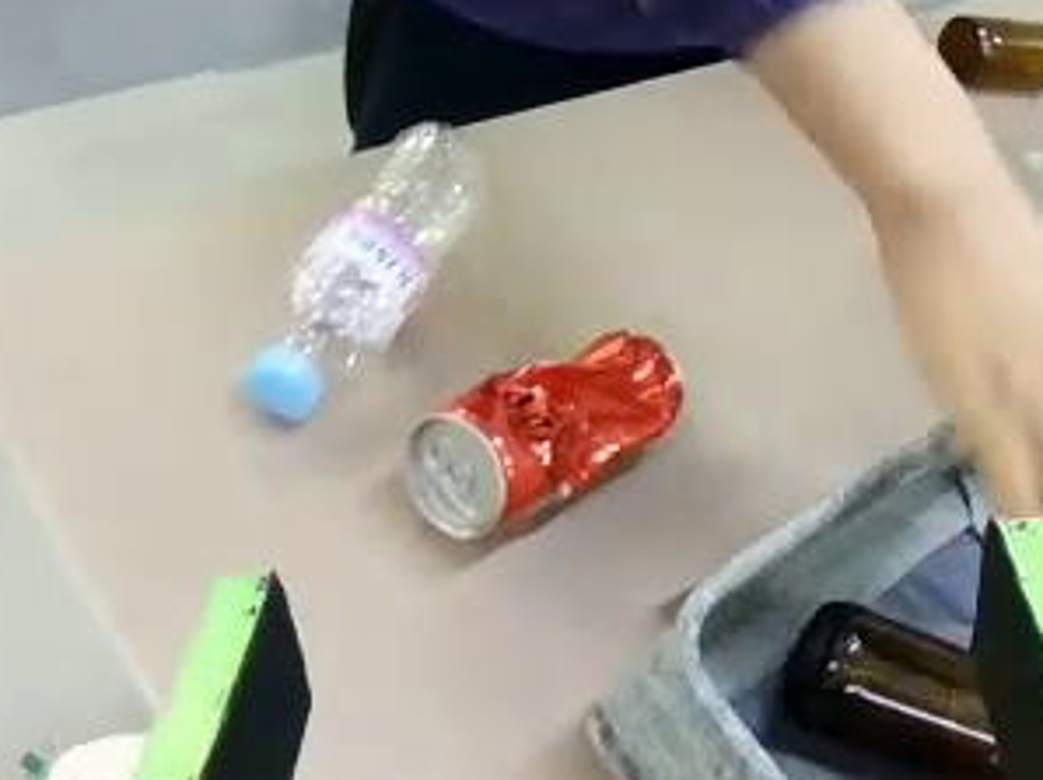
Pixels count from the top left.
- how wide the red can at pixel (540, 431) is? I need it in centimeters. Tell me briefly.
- About 6.0 centimeters, judging by the image.
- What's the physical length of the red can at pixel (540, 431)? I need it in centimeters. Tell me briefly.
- Around 13.3 centimeters, longest side.
